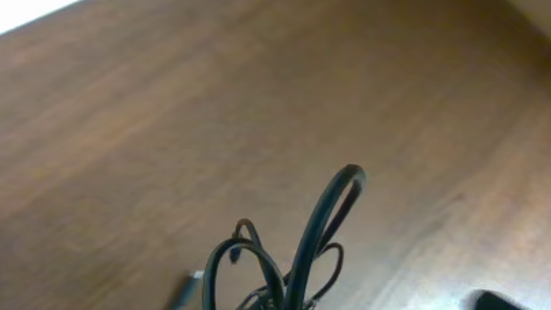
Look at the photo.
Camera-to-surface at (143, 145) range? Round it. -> 16 inches
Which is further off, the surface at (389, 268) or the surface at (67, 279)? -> the surface at (389, 268)
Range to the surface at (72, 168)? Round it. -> 15 inches
